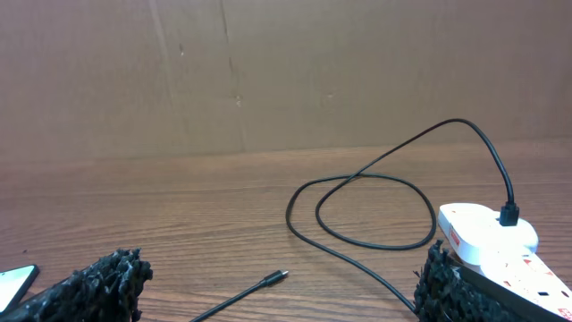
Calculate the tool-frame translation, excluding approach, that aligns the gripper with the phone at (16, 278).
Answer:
left by 12.9 in, then down by 8.2 in
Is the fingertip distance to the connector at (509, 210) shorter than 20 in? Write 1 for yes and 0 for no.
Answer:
1
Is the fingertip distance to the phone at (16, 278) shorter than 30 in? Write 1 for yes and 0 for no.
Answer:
1
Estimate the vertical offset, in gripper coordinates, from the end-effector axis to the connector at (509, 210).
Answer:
down by 3.6 in
